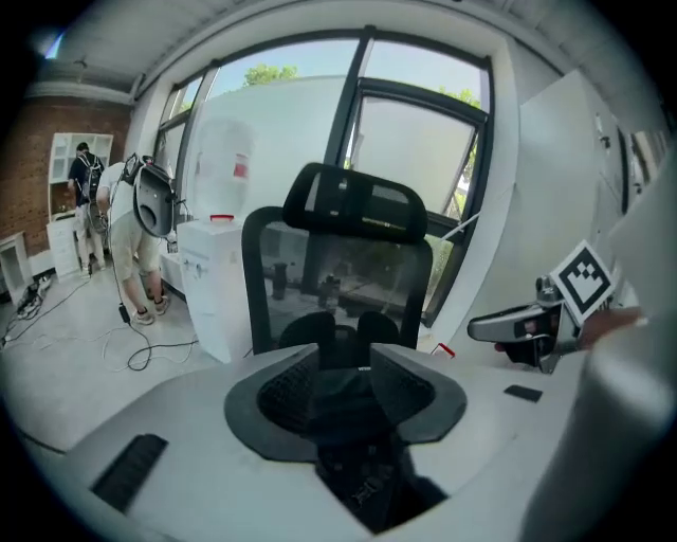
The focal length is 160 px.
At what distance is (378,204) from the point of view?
1.216 feet

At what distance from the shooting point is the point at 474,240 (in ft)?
2.499

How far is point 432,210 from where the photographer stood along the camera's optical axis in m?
1.006

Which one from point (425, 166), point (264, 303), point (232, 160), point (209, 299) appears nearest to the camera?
point (264, 303)

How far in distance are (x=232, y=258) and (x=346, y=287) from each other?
22.80 inches

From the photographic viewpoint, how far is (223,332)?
0.681 meters

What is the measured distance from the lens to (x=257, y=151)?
949mm

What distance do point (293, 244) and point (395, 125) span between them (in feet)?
3.687

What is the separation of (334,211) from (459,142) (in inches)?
45.61

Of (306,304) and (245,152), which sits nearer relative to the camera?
(306,304)

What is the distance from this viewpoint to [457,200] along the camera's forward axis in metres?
0.912

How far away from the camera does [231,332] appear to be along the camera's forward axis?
0.729m

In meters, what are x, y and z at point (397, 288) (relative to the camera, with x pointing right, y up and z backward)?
(0.154, -0.053, -0.418)

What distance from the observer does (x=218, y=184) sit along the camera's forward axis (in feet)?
1.723

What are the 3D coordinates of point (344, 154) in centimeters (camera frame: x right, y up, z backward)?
(2.3, 69.3, -83.8)

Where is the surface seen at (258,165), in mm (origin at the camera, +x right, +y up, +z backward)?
(-605, 765, -981)

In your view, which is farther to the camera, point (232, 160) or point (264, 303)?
point (232, 160)

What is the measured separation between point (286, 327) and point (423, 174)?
119.3 cm

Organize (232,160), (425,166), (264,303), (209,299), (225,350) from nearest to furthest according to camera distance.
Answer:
(264,303) → (232,160) → (209,299) → (225,350) → (425,166)

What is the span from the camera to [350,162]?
3.304ft

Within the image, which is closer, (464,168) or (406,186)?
(406,186)

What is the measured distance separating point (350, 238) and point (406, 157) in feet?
3.128

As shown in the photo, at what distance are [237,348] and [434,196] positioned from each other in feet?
5.303
